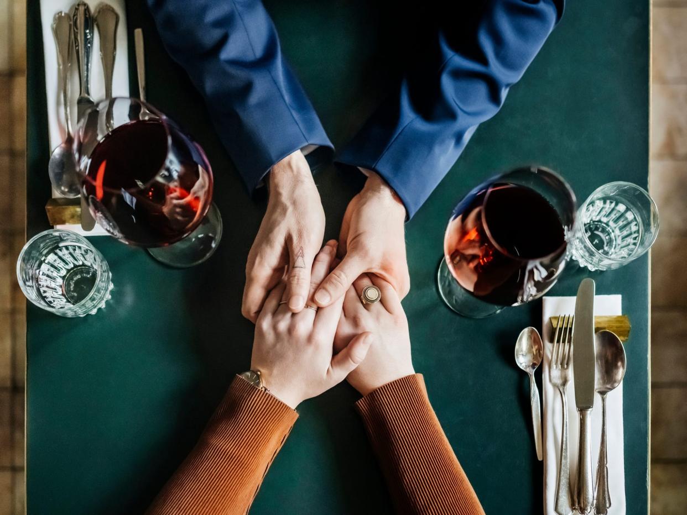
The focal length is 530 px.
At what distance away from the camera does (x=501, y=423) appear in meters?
0.66

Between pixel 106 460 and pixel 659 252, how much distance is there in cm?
128

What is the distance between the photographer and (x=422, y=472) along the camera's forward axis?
0.61 metres

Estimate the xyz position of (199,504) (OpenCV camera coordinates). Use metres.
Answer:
(-0.16, 0.28, 0.60)

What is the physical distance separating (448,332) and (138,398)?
0.39m

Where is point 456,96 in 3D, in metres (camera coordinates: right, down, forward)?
(0.14, -0.20, 0.65)

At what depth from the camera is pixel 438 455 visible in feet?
2.04

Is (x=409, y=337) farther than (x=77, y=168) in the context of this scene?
Yes

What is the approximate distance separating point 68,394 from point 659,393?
129 cm

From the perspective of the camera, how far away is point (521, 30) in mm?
649

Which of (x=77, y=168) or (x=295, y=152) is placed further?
(x=295, y=152)

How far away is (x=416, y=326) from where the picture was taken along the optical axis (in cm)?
67

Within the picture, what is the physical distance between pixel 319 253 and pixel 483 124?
28 cm

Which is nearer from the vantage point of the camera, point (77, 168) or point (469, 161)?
point (77, 168)

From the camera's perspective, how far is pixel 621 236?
69 centimetres

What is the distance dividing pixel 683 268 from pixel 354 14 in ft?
3.51

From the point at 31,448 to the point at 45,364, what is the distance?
99 millimetres

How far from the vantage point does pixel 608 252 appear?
27.0 inches

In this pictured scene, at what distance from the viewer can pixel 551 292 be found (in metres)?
0.67

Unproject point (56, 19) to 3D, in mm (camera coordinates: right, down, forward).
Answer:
(-364, -302, 675)

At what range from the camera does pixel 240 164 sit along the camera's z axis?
665mm
